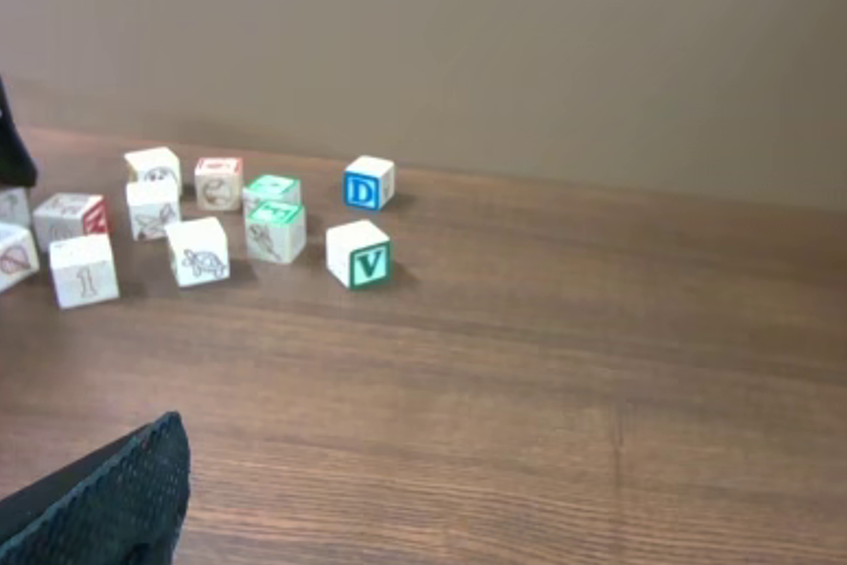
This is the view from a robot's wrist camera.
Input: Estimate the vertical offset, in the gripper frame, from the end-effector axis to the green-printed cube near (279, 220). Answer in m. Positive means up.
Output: -0.13
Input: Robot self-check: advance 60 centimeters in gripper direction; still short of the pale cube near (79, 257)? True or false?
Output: False
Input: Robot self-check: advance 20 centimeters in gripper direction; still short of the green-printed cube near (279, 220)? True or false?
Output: True
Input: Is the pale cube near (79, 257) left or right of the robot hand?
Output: left
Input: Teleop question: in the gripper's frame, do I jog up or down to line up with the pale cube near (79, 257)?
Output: down
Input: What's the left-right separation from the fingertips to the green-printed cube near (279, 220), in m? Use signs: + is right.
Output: -0.16
